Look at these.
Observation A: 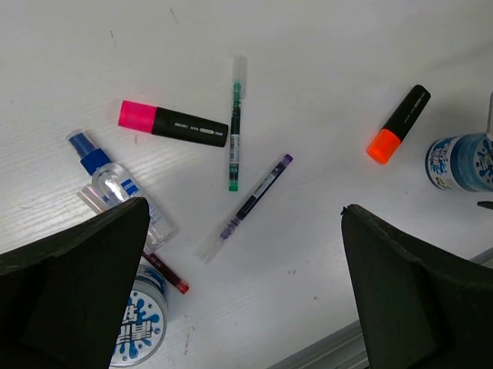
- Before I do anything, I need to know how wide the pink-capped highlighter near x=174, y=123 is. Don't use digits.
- three centimetres
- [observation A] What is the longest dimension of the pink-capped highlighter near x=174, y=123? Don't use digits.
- ten centimetres
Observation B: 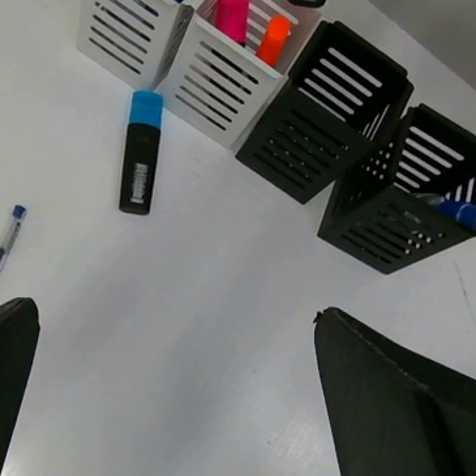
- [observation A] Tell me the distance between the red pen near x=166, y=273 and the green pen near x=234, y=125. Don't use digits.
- sixteen centimetres
